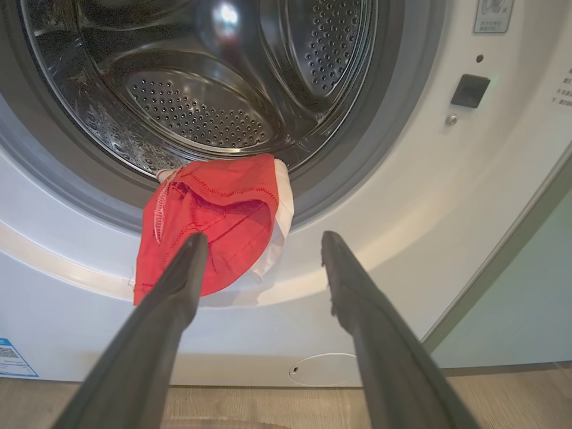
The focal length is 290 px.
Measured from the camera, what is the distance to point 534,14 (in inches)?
7.27

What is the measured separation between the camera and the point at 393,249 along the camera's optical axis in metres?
0.295

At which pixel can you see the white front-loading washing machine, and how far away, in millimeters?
(429, 209), 273 millimeters

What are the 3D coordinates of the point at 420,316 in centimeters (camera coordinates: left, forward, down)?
(-16.4, 36.9, 12.4)

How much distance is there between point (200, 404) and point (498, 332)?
17.99 inches

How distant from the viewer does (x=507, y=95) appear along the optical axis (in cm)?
21.6

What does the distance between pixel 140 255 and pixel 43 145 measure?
0.385 feet

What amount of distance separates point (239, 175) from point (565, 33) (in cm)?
25.3

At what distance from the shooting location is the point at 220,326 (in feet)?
1.150

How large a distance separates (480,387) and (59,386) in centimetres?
73.1

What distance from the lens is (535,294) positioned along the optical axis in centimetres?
37.5

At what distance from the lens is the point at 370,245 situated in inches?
11.85

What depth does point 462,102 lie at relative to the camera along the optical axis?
0.729 ft

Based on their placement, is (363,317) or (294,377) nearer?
(363,317)

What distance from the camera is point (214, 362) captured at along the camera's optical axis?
1.320ft

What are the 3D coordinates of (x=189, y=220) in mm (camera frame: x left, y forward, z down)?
(83, 250, 5)

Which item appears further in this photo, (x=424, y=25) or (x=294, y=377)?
(x=294, y=377)

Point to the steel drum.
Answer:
(191, 108)

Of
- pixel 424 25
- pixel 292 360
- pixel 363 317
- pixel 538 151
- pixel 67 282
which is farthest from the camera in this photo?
pixel 292 360

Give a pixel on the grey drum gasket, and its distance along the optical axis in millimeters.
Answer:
(42, 173), 227 millimeters
